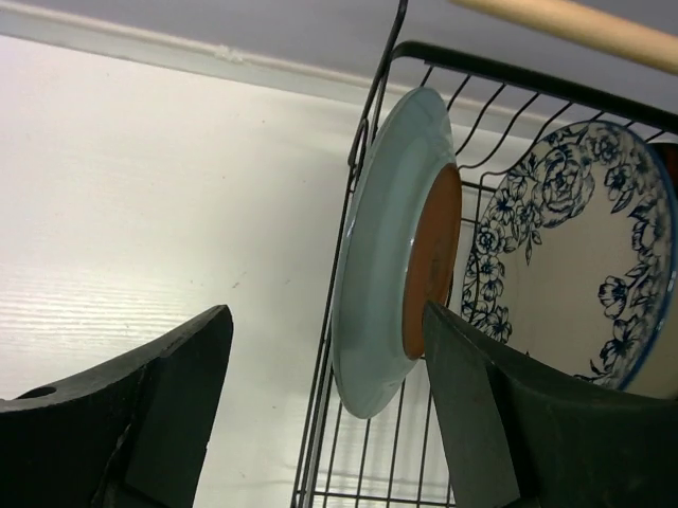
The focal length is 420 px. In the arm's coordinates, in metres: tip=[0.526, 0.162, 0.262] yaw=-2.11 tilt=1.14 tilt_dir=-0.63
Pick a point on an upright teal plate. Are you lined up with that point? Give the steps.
Upright teal plate: pixel (387, 243)
Where the gripper would land if lowered straight down: (285, 344)
Error right in the picture: about 0.038 m
Error up in the picture: about 0.040 m
Picture right, in the arm's axes = (cos(yaw), sin(yaw)) = (cos(-2.11), sin(-2.11)) = (-0.513, -0.858)
Picture up, in the arm's axes = (-sin(yaw), cos(yaw)) = (0.858, -0.513)
Move = error right * picture right + error up * picture up = 0.038 * (-0.513, -0.858) + 0.040 * (0.858, -0.513) = (0.015, -0.053) m
Goal = tip + move = (0.526, 0.162) + (0.015, -0.053) = (0.541, 0.109) m
Length of the move = sqrt(0.015^2 + (-0.053)^2) = 0.055 m
Lined up (within 0.02 m)? 0.055 >= 0.02, so no
